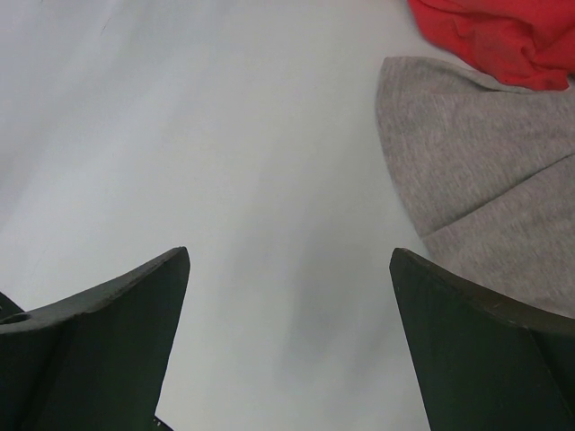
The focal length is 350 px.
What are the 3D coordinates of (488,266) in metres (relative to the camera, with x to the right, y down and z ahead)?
(0.129, 0.032, 0.228)

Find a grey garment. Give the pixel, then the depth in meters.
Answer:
(476,180), 0.235 meters

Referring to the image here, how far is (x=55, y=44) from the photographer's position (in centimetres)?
43.5

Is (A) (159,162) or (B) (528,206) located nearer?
(B) (528,206)

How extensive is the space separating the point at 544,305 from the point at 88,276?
365 millimetres

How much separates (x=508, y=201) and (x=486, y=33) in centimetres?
11.9

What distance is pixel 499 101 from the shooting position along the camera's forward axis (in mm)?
246

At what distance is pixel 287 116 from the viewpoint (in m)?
0.311

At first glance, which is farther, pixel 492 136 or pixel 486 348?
pixel 492 136

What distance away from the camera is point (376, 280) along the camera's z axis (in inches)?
9.95

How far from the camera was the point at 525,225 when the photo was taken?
0.726 feet

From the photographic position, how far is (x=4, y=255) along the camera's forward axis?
364mm

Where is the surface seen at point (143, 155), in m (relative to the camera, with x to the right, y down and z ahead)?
(-0.147, -0.061, 0.346)

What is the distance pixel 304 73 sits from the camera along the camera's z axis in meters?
0.318

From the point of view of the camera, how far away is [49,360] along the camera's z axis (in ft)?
0.216

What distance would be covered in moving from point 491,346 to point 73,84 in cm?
48.0

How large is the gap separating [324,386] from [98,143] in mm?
325

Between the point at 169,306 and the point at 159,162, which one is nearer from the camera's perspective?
the point at 169,306
